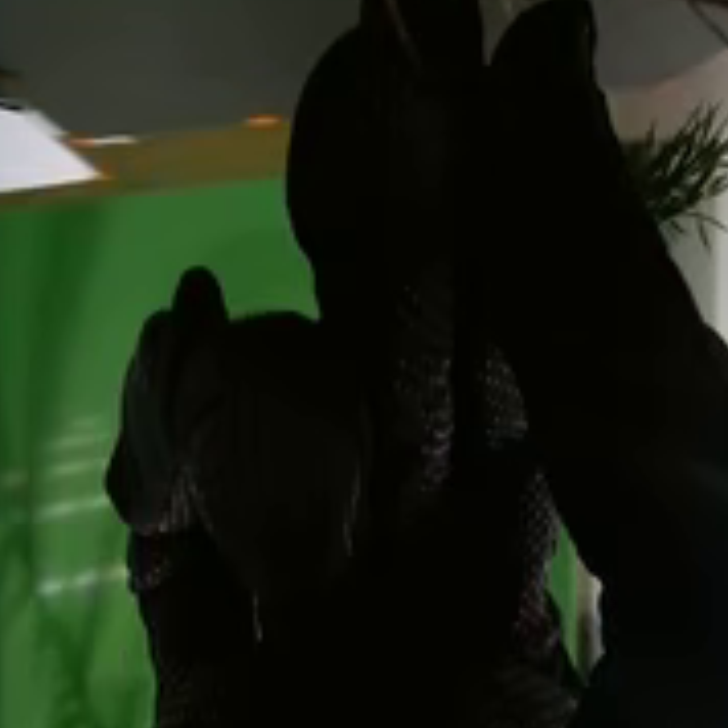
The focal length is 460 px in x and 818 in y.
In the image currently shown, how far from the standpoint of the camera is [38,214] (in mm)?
1187

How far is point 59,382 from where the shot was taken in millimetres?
1203

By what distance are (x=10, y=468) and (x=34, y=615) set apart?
0.749 feet

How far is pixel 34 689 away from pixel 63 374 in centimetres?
48.1

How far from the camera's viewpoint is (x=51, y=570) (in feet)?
3.955

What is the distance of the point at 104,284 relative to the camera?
47.95 inches

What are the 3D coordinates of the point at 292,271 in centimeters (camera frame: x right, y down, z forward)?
(-20.7, -14.8, 133.7)

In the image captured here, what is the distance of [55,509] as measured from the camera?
1206mm

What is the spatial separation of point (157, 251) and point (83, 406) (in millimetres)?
304

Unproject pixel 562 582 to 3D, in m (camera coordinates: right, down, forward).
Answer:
(0.593, 0.369, 1.373)

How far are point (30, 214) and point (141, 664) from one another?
0.738 metres

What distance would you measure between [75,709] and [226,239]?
834 millimetres

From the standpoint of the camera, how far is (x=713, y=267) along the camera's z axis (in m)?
2.304

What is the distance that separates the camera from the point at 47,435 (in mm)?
1199

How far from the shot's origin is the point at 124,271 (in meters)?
1.227

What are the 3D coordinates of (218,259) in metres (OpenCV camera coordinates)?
(-0.403, -0.162, 1.280)

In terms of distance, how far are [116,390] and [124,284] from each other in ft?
0.534

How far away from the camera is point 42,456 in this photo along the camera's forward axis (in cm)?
119.7
